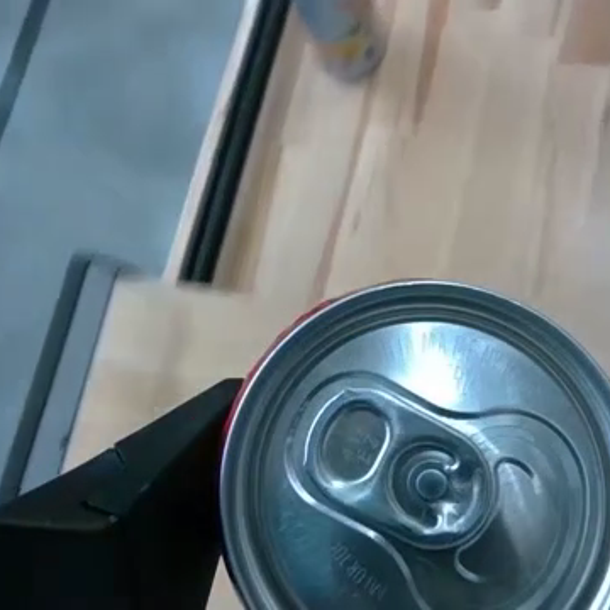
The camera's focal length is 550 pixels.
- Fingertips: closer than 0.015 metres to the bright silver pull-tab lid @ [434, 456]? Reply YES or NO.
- NO
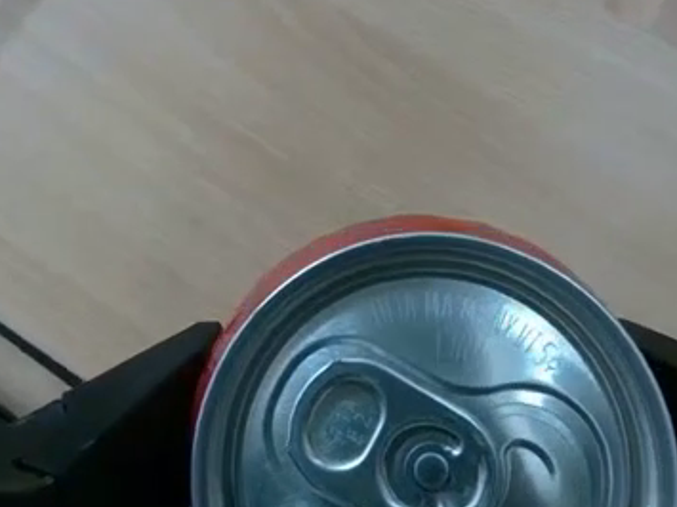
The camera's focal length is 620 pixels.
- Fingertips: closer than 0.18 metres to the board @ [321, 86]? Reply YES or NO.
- YES
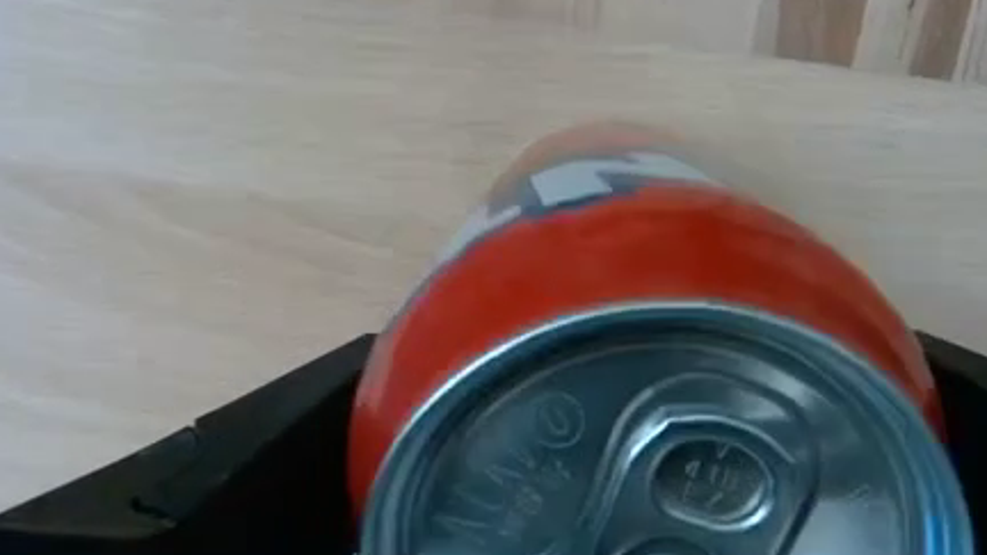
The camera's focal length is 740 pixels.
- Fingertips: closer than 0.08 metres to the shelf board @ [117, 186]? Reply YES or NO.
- NO
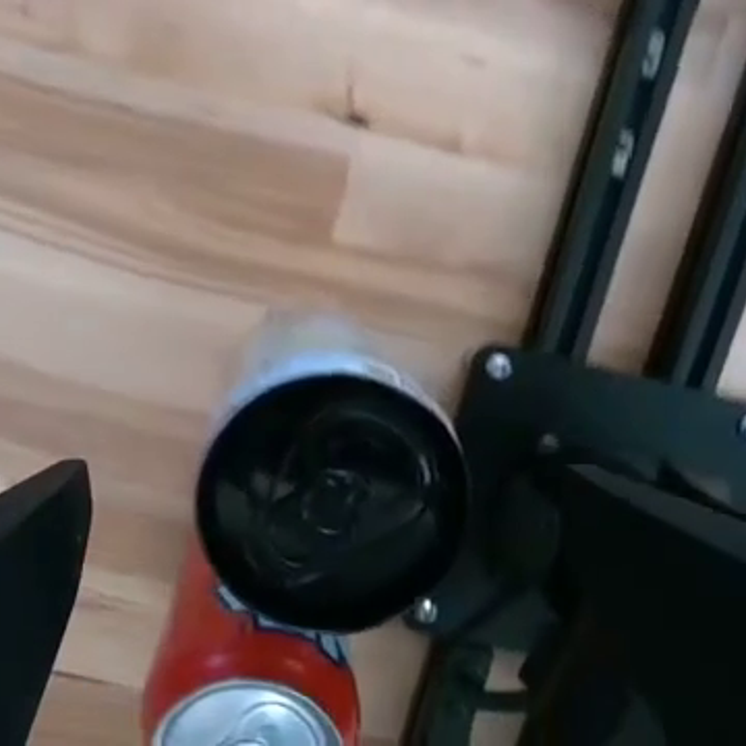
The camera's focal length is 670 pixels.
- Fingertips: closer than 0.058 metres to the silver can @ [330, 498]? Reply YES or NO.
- YES
